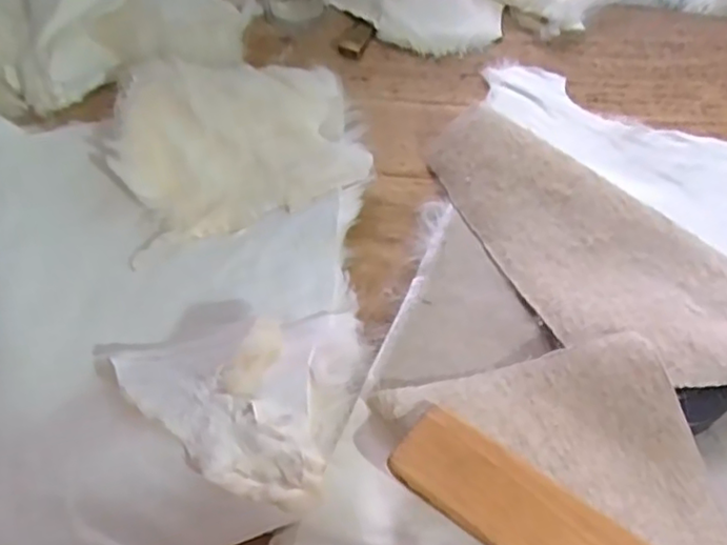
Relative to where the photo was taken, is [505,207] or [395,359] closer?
[395,359]

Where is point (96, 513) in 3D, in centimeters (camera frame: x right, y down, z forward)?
(-13.9, 12.6, 34.9)

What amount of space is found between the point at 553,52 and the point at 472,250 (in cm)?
27.2

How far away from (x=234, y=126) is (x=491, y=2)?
0.316 m

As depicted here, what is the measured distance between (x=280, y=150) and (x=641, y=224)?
0.279 meters

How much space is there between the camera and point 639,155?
552 millimetres

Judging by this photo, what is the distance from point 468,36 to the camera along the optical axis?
2.149 feet

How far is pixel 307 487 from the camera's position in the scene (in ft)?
1.086

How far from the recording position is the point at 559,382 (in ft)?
1.375

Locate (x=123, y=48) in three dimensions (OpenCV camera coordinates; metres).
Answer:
(-0.214, -0.200, 0.616)

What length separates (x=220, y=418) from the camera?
36.4 cm

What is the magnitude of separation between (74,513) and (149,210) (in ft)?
0.755

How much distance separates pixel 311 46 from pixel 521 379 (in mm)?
392

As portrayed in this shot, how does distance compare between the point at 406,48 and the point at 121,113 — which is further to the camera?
the point at 406,48

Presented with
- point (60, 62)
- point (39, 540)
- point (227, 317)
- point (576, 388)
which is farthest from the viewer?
point (60, 62)

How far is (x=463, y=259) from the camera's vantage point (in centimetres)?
48.9

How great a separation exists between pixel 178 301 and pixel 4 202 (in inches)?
5.81

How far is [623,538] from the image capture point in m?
0.361

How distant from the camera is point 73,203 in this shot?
1.665ft

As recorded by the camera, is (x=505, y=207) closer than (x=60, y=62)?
Yes

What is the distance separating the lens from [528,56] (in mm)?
649

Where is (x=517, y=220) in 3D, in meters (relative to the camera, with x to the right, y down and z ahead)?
(0.116, -0.039, 0.496)

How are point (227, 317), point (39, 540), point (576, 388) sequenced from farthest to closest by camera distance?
point (227, 317) > point (576, 388) > point (39, 540)
